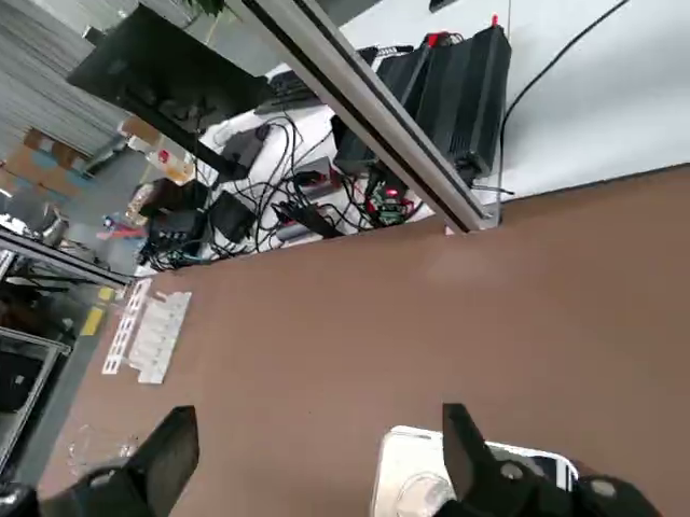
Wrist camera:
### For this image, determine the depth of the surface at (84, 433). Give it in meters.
I'd say 1.036 meters.

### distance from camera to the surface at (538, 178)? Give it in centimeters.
Close to 55.1 centimeters.

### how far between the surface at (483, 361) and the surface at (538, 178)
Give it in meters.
Best guess: 0.256 meters.

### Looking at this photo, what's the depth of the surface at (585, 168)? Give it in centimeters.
About 51.3 centimeters.

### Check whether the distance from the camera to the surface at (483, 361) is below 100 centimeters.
yes

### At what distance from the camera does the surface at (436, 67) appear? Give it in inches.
It's about 27.5 inches away.

